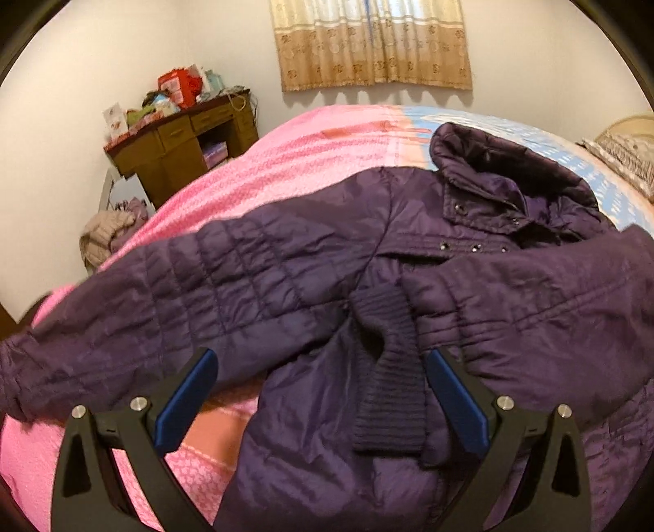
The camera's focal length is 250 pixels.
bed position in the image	[294, 152]
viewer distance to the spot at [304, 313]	0.132 m
